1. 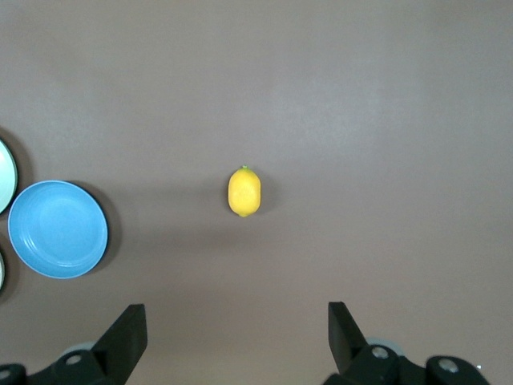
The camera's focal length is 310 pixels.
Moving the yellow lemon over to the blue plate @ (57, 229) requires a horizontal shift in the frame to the left.
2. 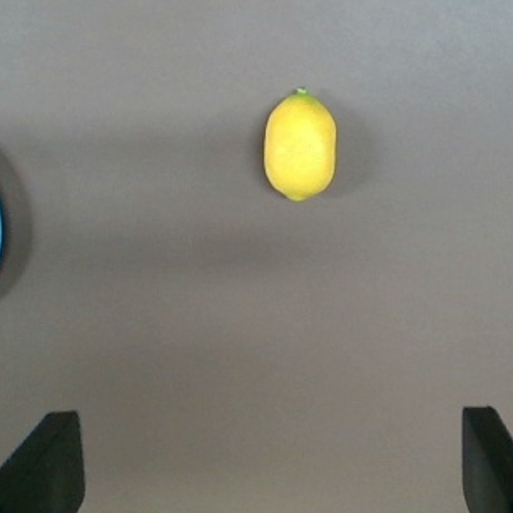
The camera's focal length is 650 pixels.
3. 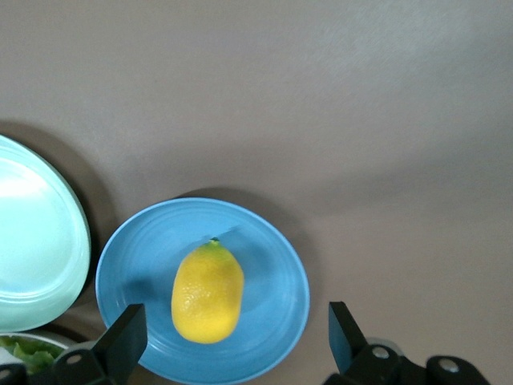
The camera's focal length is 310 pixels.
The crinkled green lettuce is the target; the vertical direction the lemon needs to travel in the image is down.
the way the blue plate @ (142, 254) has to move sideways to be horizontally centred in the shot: right.
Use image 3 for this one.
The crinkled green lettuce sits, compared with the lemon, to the left in the photo.
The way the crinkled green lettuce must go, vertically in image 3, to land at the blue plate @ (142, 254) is up.
